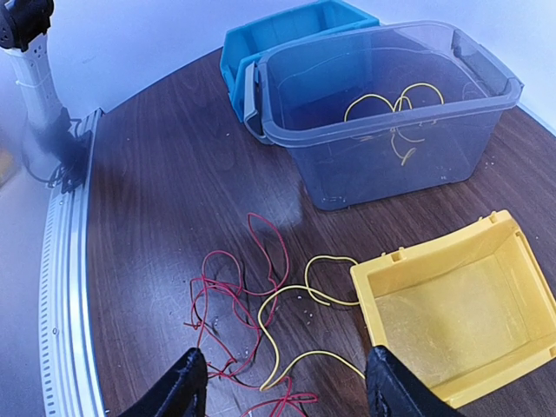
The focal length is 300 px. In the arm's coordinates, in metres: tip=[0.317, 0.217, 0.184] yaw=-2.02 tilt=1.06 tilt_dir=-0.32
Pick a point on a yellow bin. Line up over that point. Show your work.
Yellow bin: pixel (460, 303)
Spot straight below the gripper: (330, 380)
Offset right in the image: about 0.128 m
Offset up in the image: about 0.052 m
Image right, in the arm's axes = (cos(yaw), sin(yaw)) = (cos(-2.02), sin(-2.02)) = (-0.434, -0.901)
Image up, in the arm's axes = (-sin(yaw), cos(yaw)) = (0.901, -0.434)
Move = offset right * image right + offset up * image up = 0.128 * (-0.434, -0.901) + 0.052 * (0.901, -0.434) = (-0.009, -0.138) m
Target = tip + move = (0.317, 0.217) + (-0.009, -0.138) = (0.308, 0.079) m
Length of the move = sqrt((-0.009)^2 + (-0.138)^2) = 0.138 m
Lined up to begin with (within 0.02 m)? 0.138 >= 0.02, so no
